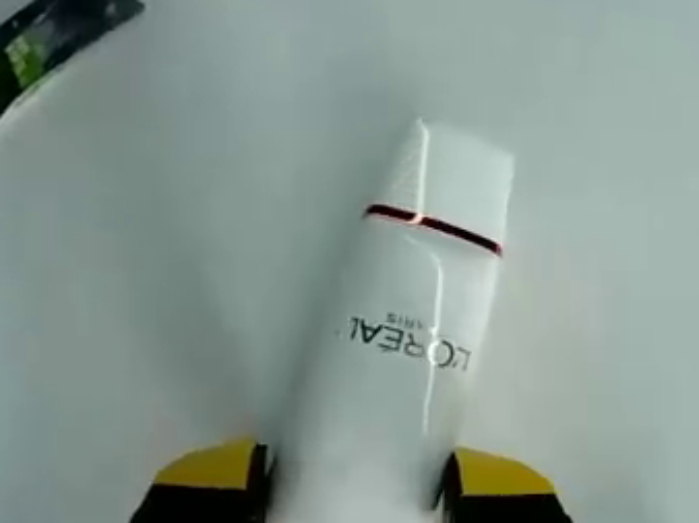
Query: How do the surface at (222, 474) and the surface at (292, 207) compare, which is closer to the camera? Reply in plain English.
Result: The surface at (222, 474) is closer to the camera.
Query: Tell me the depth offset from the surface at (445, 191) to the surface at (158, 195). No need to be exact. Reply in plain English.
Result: It's 4 cm deeper.
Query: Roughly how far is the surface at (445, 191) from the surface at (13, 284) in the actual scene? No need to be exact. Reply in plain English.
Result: Somewhere around 16 cm.
